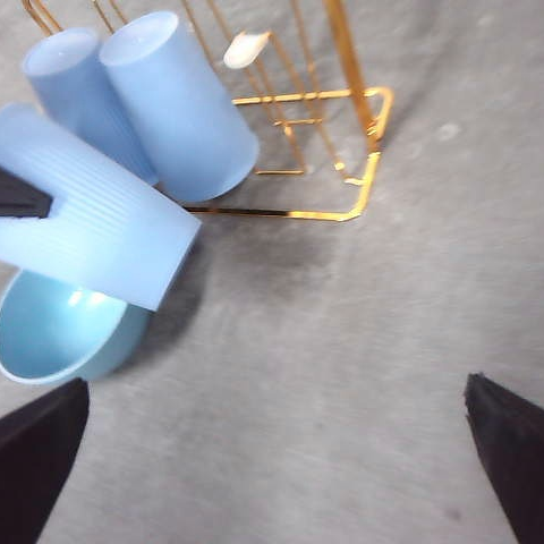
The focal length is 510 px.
Input: Find: distance between gripper tips and the ribbed blue cup at x=61, y=67. Give it in cm. Leave out the unit.
Output: 30.8
Input: How far is the bowl at x=59, y=331 from the end of the gripper fingers in cm? Leave out the unit.
Output: 33.2
